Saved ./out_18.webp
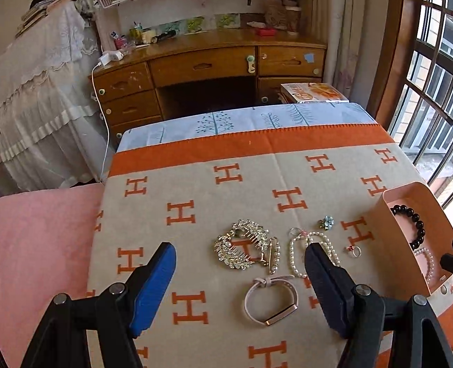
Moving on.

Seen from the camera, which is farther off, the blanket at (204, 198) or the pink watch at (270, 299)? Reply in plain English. It would be the blanket.
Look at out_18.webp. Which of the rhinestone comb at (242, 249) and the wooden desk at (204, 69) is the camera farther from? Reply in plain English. The wooden desk, it's more distant.
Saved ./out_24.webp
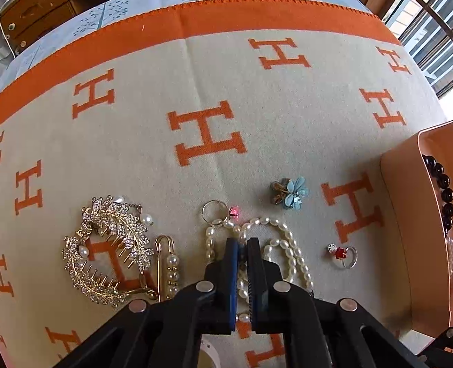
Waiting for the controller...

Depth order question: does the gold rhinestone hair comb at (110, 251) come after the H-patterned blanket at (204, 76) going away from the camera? No.
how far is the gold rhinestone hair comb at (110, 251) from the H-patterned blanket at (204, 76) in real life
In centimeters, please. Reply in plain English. 14.7 centimetres or so.
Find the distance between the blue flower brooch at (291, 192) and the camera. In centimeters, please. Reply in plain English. 12.2 centimetres, roughly.
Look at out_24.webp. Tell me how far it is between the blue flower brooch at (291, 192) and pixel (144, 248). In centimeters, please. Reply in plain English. They're about 9.6 centimetres apart.
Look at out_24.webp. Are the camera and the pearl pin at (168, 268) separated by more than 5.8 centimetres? Yes.
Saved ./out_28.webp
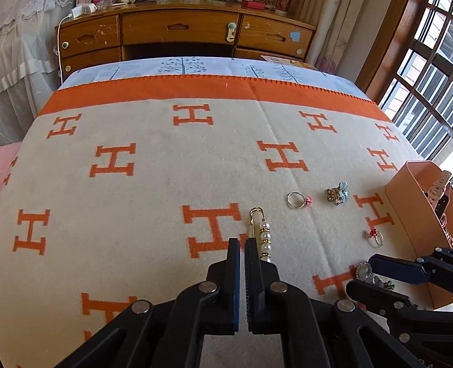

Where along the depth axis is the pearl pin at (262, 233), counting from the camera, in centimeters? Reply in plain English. Somewhere near 15.8 centimetres.
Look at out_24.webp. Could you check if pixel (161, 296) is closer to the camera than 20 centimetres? Yes.
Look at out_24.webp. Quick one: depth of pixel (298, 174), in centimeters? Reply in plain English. 13.9 centimetres.
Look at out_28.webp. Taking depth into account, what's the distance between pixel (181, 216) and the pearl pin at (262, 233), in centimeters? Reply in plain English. Around 6.3 centimetres, point to point.
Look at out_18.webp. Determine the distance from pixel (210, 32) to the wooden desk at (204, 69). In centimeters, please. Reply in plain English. They're about 43.7 centimetres apart.
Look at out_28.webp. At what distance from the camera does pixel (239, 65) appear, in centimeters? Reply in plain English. Approximately 36.7 centimetres.
